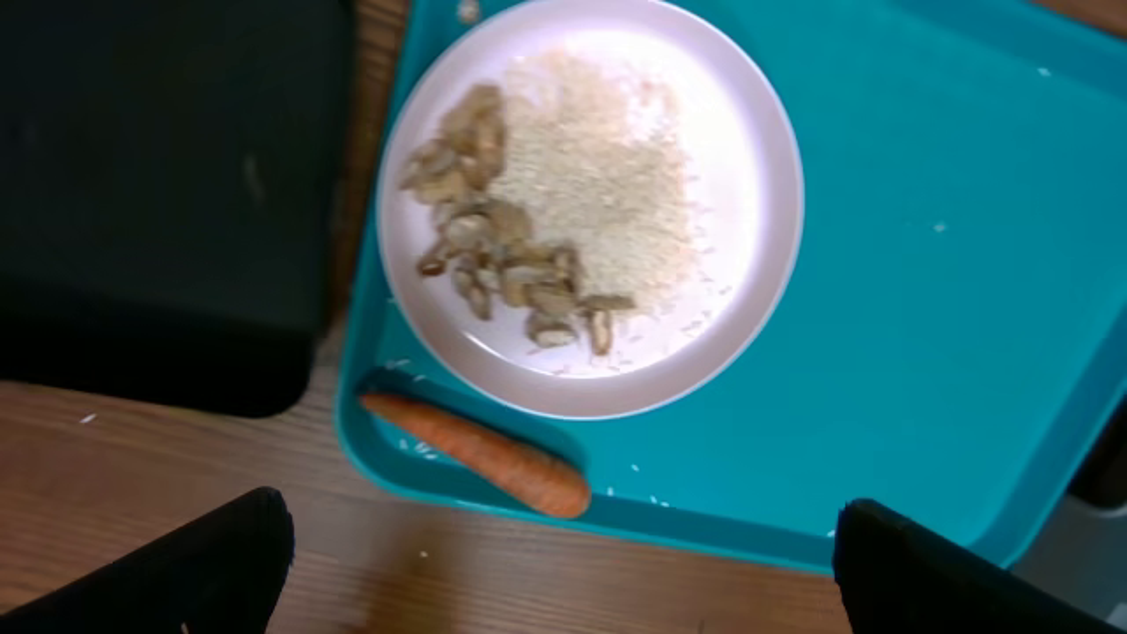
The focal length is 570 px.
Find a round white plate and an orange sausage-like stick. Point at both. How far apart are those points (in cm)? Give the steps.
Round white plate: at (678, 344), depth ~ 29.1 cm
Orange sausage-like stick: at (534, 476), depth ~ 28.4 cm
Offset in the image plane ~ 9.8 cm
Depth offset = 29.1 - 28.4 = 0.7 cm
Total distance = sqrt(offset in the image plane**2 + depth offset**2) = sqrt(9.8**2 + 0.7**2) = 9.8 cm
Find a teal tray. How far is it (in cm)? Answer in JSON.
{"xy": [921, 390], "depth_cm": 32.0}
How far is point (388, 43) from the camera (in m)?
0.238
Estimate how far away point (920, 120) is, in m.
0.271
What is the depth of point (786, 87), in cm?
26.0
